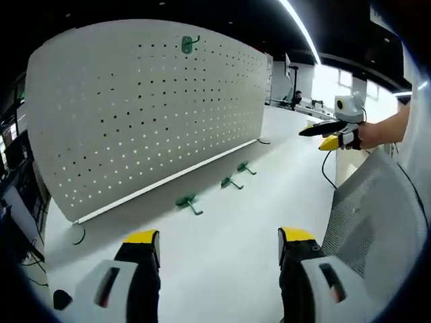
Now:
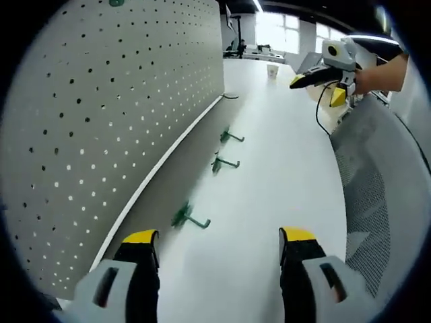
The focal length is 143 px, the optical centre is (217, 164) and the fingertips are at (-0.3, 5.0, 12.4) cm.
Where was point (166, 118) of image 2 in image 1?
[195, 143]
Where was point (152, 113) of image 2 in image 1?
[187, 136]
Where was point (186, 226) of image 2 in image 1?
[185, 209]
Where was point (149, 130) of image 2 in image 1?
[181, 147]
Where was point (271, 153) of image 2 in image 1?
[272, 188]
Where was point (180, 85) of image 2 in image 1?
[218, 121]
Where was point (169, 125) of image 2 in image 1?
[197, 149]
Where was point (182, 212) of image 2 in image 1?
[188, 199]
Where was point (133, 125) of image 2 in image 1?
[170, 139]
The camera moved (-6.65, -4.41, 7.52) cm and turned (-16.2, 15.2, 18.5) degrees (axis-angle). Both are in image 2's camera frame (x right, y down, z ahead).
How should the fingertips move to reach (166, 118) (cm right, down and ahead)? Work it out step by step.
In image 1: (195, 143)
Lens distortion: too large to triangulate
Depth by eye ≈ 24.1 cm
Right of the camera ≈ -9.6 cm
Down from the camera ≈ -8.6 cm
From the fingertips = (right, down, depth) - fingertips = (-9.6, -8.6, 24.1) - (-0.3, 5.0, 12.4) = (-9.3, -13.6, 11.7) cm
Between the fingers? no
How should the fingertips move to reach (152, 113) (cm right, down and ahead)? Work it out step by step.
In image 1: (187, 136)
Lens distortion: too large to triangulate
Depth by eye ≈ 20.6 cm
Right of the camera ≈ -10.7 cm
Down from the camera ≈ -8.4 cm
From the fingertips = (right, down, depth) - fingertips = (-10.7, -8.4, 20.6) - (-0.3, 5.0, 12.4) = (-10.4, -13.4, 8.2) cm
Between the fingers? no
